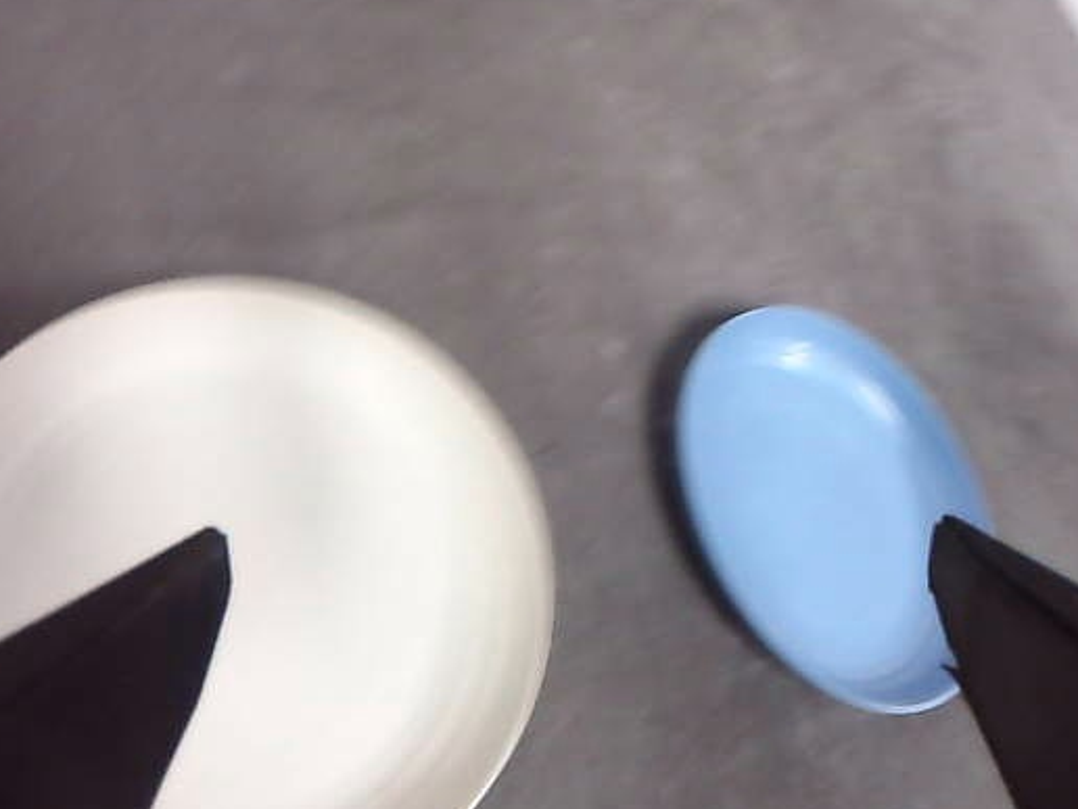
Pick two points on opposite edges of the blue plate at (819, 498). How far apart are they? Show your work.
Actual size ≈ 19.8 cm
Edge pixels: (725, 323), (945, 703)
Size in the image = √((945 − 725)² + (703 − 323)²) = 439 px
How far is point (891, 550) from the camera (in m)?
0.49
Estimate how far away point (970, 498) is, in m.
0.51
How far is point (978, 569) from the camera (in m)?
0.11
